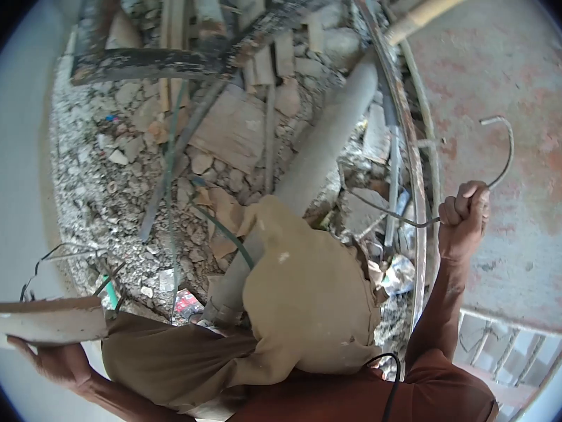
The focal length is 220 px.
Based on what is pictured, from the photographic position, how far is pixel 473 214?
0.689 feet

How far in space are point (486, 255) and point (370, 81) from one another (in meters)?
0.571

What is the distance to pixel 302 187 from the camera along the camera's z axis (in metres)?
0.466

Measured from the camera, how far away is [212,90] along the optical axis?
18.40 inches

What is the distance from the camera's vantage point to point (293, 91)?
51.4 cm

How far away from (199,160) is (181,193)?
3.64 inches

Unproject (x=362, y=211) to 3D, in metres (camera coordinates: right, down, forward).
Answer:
(0.234, 0.001, 0.590)

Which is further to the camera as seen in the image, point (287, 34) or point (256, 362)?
point (287, 34)

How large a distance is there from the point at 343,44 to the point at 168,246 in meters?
0.768

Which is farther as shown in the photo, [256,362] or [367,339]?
[256,362]

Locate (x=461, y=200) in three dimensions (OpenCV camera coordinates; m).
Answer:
(0.255, -0.018, 0.228)

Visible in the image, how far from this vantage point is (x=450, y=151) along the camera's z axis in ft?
1.496

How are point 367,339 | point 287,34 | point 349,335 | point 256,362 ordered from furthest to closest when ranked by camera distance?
1. point 287,34
2. point 256,362
3. point 367,339
4. point 349,335

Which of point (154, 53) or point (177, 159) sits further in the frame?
point (177, 159)

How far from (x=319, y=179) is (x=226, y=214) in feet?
0.790

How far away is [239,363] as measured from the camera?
277mm

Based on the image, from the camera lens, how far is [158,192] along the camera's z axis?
0.463 m

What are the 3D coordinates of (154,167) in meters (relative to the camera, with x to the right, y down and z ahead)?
(-0.321, -0.111, 0.477)

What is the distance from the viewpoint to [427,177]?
662mm

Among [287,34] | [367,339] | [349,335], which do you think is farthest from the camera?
[287,34]

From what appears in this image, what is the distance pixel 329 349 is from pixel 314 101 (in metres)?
0.601

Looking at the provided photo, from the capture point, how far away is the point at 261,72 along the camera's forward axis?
1.473 ft

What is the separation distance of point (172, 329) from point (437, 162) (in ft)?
2.510
